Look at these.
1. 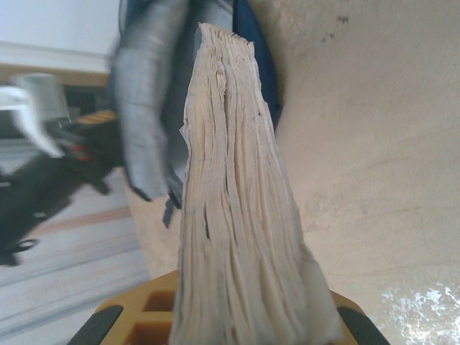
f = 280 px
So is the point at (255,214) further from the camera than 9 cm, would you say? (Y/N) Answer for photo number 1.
N
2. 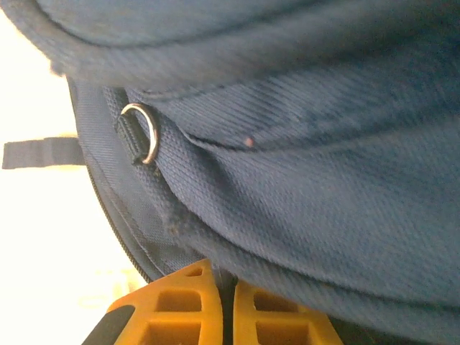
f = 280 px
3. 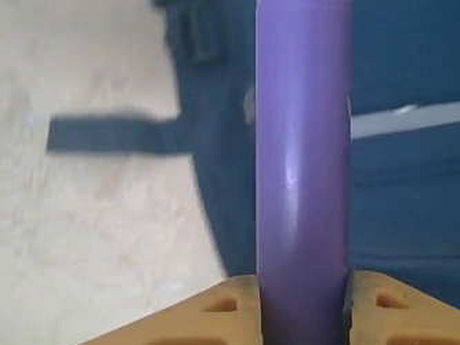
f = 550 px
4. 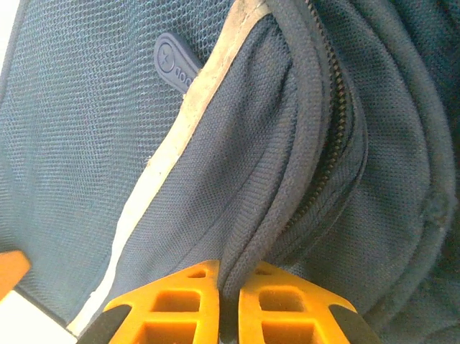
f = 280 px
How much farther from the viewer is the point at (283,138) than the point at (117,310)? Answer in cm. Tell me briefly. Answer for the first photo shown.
Close to 27.9 cm.
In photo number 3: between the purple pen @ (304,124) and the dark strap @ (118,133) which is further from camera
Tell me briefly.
Probably the dark strap.
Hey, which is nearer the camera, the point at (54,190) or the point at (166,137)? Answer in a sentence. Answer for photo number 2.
The point at (166,137) is nearer the lens.
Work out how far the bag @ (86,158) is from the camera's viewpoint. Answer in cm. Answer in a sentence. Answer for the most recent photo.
The bag @ (86,158) sits about 12.4 cm away.
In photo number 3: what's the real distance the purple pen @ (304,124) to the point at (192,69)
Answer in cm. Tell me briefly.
Looks like 21.6 cm.
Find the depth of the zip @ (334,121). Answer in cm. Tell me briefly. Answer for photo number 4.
Maybe 7.1 cm.
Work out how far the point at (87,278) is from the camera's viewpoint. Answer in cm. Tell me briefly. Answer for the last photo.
Estimated at 15.8 cm.
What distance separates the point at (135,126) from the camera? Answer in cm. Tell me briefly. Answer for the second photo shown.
Somewhere near 7.5 cm.
